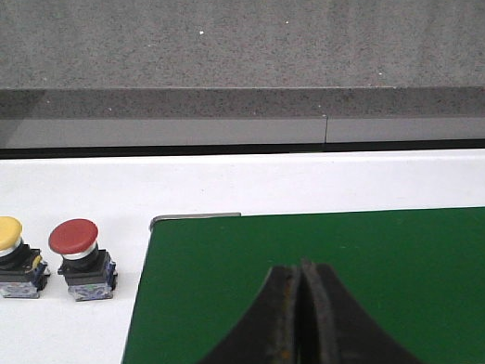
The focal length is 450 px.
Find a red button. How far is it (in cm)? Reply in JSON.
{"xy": [75, 236], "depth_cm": 38.2}
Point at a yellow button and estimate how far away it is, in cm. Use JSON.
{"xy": [11, 228], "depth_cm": 38.8}
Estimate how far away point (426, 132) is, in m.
0.59
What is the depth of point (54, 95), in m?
0.52
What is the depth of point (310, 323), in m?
0.10
